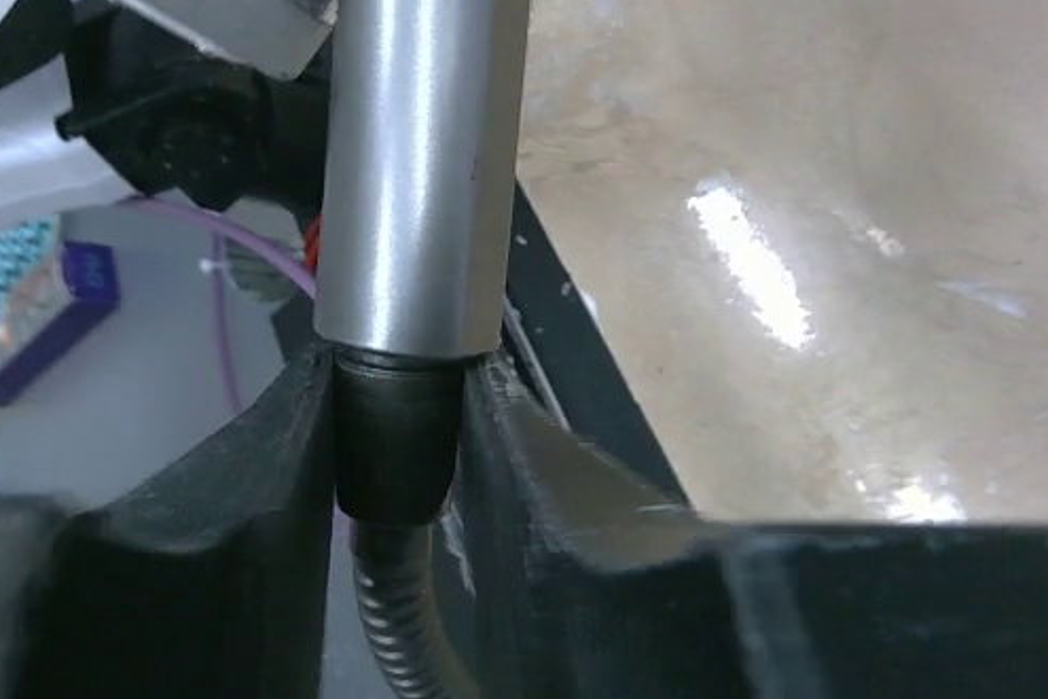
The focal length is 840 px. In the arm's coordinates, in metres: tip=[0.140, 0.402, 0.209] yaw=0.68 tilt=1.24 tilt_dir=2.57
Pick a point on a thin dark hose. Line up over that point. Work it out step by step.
Thin dark hose: at (426, 676)
Spot straight below the gripper: (778, 408)
Offset right in the picture ~ 0.003 m
Offset up in the picture ~ -0.052 m
Picture right, in the arm's axes = (cos(yaw), sin(yaw)) = (cos(0.68), sin(0.68)) = (0.778, 0.629)
Picture up, in the arm's axes = (-sin(yaw), cos(yaw)) = (-0.629, 0.778)
Move = offset right * picture right + offset up * picture up = 0.003 * (0.778, 0.629) + (-0.052) * (-0.629, 0.778) = (0.035, -0.039) m
Goal = tip + move = (0.140, 0.402) + (0.035, -0.039) = (0.175, 0.363) m
Distance to move = sqrt(0.035**2 + (-0.039)**2) = 0.052 m
Lined up before the move (within 0.02 m)? 0.052 >= 0.02, so no
